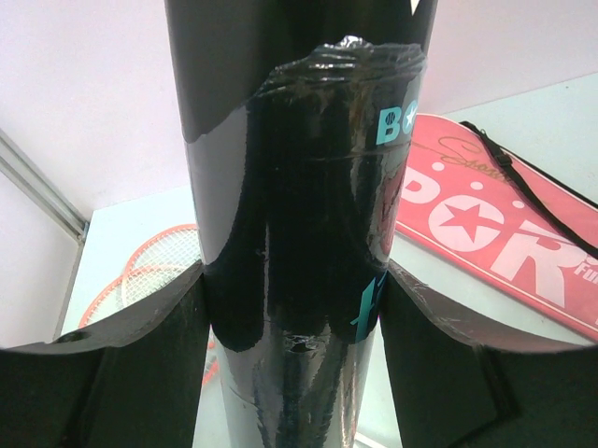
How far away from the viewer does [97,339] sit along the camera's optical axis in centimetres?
8.1

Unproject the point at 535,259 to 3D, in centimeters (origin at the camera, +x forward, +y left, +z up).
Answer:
(44.4, -28.7, -4.0)

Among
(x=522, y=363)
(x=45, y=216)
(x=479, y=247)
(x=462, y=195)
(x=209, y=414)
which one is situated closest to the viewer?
(x=522, y=363)

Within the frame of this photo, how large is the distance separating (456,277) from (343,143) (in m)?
0.438

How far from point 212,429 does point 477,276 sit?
0.365 metres

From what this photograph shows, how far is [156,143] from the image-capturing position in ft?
2.012

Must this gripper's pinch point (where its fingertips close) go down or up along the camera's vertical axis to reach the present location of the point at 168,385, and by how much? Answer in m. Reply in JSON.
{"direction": "down", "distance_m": 0.025}

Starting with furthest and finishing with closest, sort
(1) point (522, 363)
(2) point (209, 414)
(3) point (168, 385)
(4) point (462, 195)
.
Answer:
(4) point (462, 195), (2) point (209, 414), (3) point (168, 385), (1) point (522, 363)

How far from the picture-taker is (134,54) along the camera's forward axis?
0.507 meters

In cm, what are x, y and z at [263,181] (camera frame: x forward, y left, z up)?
(8.8, 0.9, 1.1)

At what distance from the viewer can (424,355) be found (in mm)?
96

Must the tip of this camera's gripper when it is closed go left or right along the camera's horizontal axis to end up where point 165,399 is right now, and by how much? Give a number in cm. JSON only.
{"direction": "left", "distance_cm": 3.4}

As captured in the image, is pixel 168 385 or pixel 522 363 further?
pixel 168 385

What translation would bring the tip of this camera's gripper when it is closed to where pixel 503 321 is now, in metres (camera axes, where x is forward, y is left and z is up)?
(0.273, -0.236, -0.093)

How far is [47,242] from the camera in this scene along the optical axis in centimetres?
61.9

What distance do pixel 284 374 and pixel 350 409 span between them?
43 mm

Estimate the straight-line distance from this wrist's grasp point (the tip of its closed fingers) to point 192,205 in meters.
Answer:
0.540

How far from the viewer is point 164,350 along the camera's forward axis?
9.4 centimetres

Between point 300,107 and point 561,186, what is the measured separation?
575 mm

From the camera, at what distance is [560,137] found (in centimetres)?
58.9

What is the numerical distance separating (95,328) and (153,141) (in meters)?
0.583

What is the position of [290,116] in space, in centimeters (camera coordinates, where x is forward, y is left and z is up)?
(7.9, 0.3, 2.4)

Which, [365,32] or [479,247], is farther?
[479,247]

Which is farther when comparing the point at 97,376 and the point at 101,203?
the point at 101,203

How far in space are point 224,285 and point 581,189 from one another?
23.24 inches

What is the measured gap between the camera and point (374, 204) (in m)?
0.097

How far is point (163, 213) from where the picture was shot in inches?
25.61
